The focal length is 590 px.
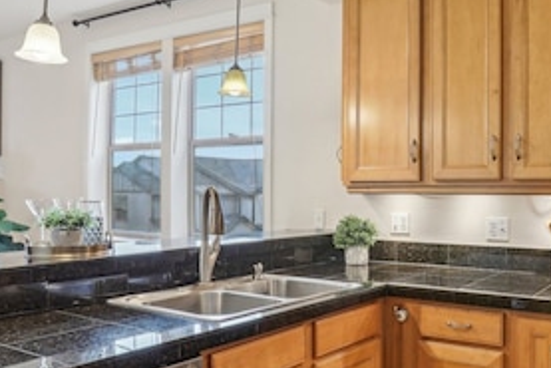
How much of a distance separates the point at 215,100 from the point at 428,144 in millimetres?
1845

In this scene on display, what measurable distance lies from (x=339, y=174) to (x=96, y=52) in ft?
8.09

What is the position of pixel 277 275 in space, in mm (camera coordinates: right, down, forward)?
(25, 435, 2846)

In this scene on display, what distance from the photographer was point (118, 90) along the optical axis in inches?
192

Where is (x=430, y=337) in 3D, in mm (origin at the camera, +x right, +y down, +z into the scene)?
(654, 642, 2404)

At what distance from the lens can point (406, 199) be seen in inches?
123

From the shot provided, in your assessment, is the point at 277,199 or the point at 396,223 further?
the point at 277,199

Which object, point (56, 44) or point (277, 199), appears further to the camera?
point (277, 199)

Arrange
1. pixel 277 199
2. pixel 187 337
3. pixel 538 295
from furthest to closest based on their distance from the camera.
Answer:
pixel 277 199 > pixel 538 295 > pixel 187 337

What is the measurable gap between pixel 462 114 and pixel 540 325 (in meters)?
1.02

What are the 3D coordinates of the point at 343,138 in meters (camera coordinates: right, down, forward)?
(0.36, -0.24, 3.05)

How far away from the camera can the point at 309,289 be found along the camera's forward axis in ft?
8.71

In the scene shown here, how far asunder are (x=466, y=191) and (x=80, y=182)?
340 cm

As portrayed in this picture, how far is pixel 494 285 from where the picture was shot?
2384 millimetres

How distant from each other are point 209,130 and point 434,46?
6.28 ft

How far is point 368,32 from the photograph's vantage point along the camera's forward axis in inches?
116

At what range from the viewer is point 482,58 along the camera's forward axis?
2.58 meters

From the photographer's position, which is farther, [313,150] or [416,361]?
[313,150]

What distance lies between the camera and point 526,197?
8.90ft

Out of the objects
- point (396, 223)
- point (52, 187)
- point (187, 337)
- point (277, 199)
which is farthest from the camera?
point (52, 187)

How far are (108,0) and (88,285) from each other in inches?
118

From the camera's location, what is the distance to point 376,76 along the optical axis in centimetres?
292

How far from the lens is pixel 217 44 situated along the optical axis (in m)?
4.10
